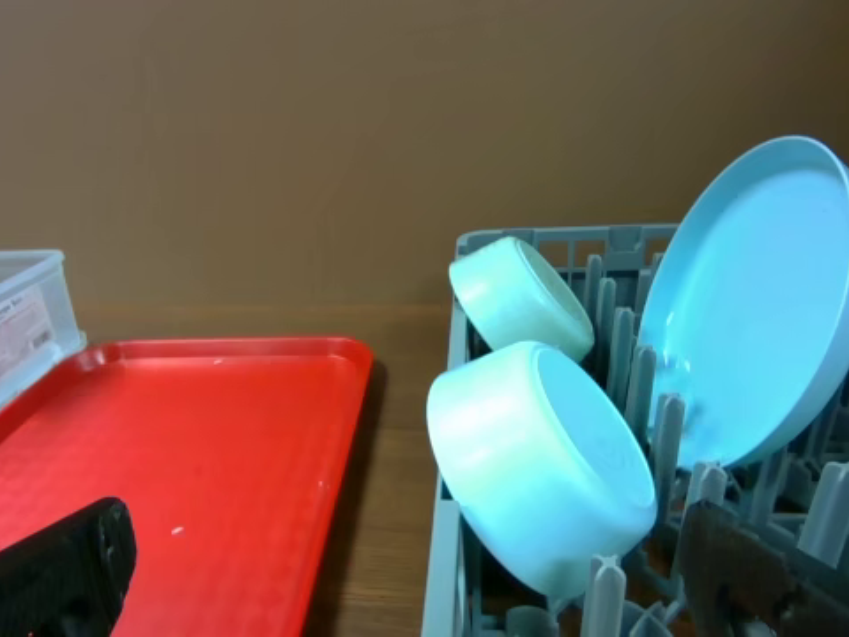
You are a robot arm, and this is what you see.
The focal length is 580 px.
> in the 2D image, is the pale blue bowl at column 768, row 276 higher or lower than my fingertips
higher
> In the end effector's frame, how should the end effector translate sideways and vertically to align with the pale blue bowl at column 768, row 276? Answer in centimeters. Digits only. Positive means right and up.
20.0, -4.0
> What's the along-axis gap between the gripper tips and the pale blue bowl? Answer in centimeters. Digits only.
22.7
